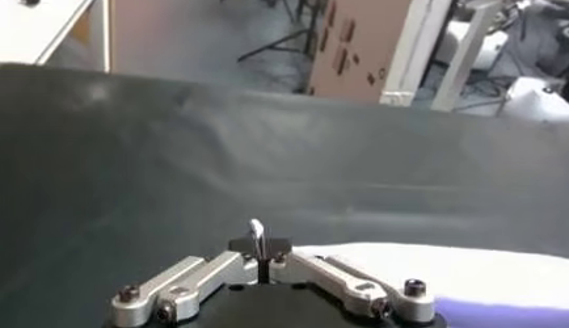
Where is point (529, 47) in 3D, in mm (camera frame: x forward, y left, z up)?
(3513, -1904, 912)

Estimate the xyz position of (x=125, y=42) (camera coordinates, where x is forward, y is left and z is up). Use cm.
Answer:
(242.9, 94.3, 71.4)

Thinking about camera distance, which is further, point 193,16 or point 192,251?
point 193,16

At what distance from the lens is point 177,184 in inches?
14.09

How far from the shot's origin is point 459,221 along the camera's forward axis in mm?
397

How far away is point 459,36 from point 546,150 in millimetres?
2466

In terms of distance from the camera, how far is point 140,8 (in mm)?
2870

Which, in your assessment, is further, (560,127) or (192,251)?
(560,127)

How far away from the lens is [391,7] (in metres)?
1.298

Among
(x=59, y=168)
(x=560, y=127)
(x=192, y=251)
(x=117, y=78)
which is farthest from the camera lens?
(x=560, y=127)

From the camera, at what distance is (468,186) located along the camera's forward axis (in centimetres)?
43.8

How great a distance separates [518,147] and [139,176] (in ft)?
1.389

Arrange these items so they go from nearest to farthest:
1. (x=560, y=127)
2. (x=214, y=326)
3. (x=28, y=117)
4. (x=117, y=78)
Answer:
(x=214, y=326)
(x=28, y=117)
(x=117, y=78)
(x=560, y=127)

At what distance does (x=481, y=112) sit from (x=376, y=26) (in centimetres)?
135.8

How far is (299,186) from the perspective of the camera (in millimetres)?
388

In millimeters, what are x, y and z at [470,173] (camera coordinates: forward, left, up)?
(457, -187, -9)

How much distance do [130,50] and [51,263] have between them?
91.08 inches

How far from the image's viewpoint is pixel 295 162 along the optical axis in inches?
16.31

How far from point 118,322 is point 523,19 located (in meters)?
4.764

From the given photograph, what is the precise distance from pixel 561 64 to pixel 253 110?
3.379 metres

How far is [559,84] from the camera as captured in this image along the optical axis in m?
2.189

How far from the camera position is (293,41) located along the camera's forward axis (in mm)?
2828

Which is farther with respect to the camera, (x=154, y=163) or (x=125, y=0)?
(x=125, y=0)
